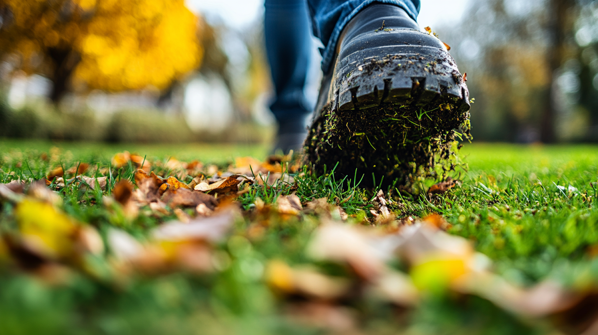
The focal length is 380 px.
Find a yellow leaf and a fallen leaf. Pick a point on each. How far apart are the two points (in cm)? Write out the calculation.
Yellow leaf: pixel (45, 228), depth ≈ 17.6 cm
Fallen leaf: pixel (305, 282), depth ≈ 16.1 cm
Offset across the image ≈ 12.1 cm
Depth offset = 17.6 - 16.1 = 1.5 cm
Distance = √(offset across the image² + depth offset²) = √(12.1² + 1.5²) = 12.2 cm
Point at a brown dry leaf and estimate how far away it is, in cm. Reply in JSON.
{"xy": [519, 296], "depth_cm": 16.6}
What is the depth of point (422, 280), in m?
0.165
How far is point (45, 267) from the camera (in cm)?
16.1
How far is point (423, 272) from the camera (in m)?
0.165
